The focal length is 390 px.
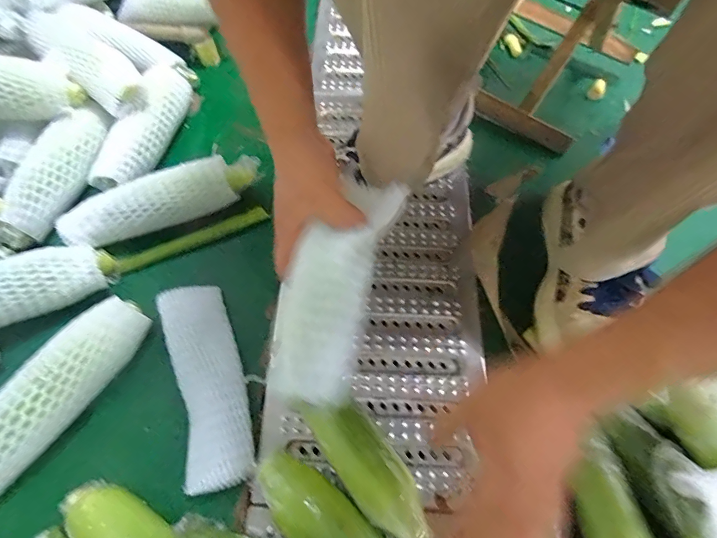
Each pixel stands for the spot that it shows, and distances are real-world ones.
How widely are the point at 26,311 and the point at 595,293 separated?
0.620 metres

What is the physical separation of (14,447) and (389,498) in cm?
35.2

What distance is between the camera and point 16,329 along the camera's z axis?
0.449m

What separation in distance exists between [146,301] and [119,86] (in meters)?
0.296

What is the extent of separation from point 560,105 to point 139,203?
70.6 cm

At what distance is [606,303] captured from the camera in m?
0.408

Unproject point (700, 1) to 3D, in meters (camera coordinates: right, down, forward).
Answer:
(0.189, -0.148, 0.216)

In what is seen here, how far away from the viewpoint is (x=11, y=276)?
416mm

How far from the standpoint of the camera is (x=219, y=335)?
1.463 ft

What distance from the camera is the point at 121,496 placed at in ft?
1.181

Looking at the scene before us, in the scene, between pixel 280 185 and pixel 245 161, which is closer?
pixel 280 185

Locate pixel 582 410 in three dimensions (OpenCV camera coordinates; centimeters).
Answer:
(14.6, 9.2, 25.5)

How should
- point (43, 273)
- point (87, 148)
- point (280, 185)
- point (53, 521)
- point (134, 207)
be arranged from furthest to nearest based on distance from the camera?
1. point (87, 148)
2. point (134, 207)
3. point (43, 273)
4. point (53, 521)
5. point (280, 185)

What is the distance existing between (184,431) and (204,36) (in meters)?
0.593

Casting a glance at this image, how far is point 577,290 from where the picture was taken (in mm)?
430

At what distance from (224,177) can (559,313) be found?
0.437 m

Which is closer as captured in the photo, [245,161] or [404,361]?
[404,361]

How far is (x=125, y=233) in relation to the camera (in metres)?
0.495

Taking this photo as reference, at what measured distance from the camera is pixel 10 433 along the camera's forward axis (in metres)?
0.363

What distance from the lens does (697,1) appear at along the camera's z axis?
0.220 m

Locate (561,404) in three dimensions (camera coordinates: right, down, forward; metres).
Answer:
(0.136, 0.090, 0.262)

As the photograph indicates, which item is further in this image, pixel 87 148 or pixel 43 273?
pixel 87 148

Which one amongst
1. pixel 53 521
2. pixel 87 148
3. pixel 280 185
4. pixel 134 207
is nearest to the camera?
pixel 280 185
